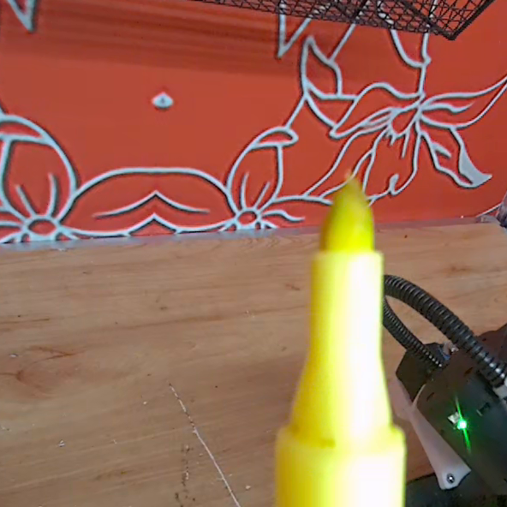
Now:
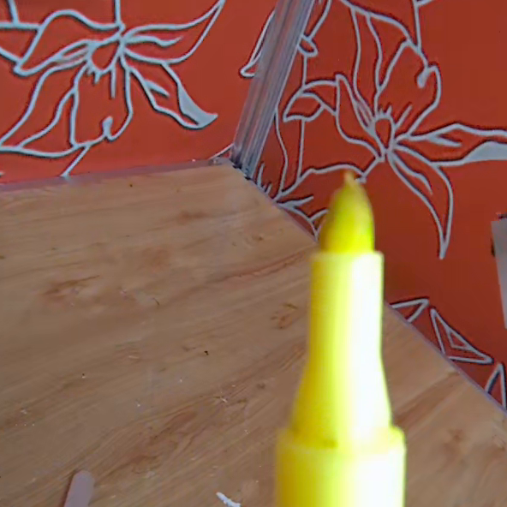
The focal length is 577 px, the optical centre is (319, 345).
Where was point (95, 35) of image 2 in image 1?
[398, 103]
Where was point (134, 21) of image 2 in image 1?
[433, 91]
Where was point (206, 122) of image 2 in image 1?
[480, 182]
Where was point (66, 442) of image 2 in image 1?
hidden
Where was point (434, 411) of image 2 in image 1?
out of view
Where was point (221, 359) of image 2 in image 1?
hidden
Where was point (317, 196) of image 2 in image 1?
out of view
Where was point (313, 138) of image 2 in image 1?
out of view
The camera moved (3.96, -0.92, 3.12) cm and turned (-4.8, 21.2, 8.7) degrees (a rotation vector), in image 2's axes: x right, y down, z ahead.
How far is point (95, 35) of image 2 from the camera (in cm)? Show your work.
Match in image 1: (398, 103)
Lens distortion: small, but non-square pixels can throw off triangulation
Depth by eye ≈ 63.2 cm
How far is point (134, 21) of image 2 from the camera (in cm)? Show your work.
Match in image 1: (433, 91)
Lens distortion: small, but non-square pixels can throw off triangulation
Depth by eye ≈ 65.7 cm
